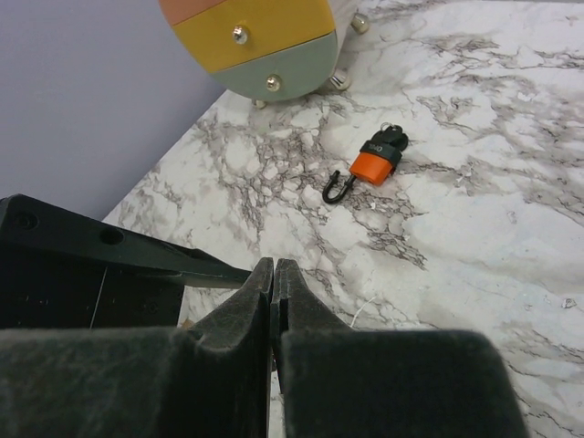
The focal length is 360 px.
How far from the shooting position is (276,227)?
1.429 ft

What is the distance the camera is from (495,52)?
39.9 centimetres

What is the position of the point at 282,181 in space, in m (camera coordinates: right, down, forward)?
(-0.015, -0.052, 0.475)

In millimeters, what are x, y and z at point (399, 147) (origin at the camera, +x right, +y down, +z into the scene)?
(115, -80, 391)

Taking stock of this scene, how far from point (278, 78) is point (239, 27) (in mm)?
84

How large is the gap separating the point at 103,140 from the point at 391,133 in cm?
54.1

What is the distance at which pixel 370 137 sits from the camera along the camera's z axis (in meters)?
0.431

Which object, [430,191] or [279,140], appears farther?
[279,140]

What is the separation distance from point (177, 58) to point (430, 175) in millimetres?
535

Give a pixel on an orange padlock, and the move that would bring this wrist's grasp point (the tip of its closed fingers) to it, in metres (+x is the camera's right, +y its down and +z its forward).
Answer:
[375, 166], offset (0.092, -0.075, 0.227)

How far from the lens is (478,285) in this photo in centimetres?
28.4

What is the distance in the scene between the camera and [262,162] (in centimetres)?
51.9

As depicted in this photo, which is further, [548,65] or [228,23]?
[228,23]

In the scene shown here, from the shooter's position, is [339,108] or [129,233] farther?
[339,108]

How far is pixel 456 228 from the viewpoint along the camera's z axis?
0.318 meters

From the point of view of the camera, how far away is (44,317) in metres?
0.158

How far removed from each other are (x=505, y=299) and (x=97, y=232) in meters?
0.276

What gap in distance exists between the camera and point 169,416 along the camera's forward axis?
3.0cm
